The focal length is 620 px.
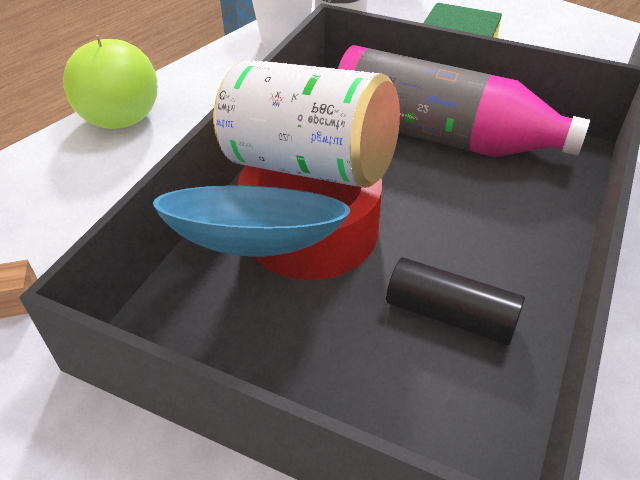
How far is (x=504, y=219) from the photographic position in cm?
49.0

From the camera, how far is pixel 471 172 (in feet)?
1.740

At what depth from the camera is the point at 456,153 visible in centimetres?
54.9

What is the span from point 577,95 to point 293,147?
29.1cm

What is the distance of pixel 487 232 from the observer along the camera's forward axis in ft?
1.574

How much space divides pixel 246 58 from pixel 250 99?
0.960ft

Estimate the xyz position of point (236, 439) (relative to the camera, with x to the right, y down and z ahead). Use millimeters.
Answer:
(-47, 112, 348)

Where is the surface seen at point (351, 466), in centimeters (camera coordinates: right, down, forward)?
(1.6, 11.2, 30.6)

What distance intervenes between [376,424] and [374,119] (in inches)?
7.35

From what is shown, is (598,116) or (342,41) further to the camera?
(342,41)

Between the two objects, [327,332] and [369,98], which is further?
[327,332]

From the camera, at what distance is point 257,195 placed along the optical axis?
1.418 feet

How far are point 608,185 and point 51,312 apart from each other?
416mm

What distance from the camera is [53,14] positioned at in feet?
7.415

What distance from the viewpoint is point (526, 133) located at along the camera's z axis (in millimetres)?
503

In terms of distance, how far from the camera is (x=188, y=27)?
7.141ft

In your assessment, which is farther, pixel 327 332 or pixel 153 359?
pixel 327 332
